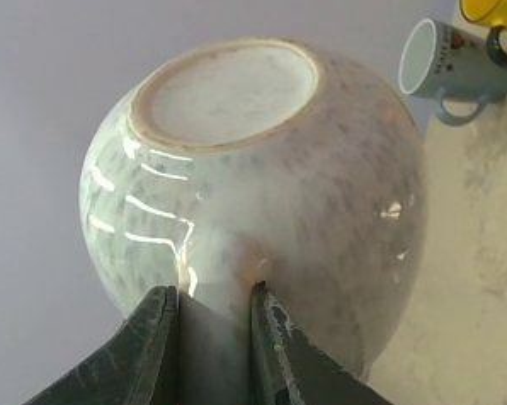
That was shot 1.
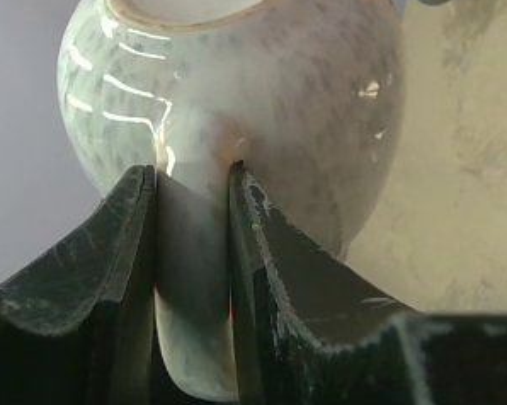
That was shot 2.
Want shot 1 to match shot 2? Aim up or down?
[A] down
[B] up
[A]
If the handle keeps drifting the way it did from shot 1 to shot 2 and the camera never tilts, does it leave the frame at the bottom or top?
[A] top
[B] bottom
[A]
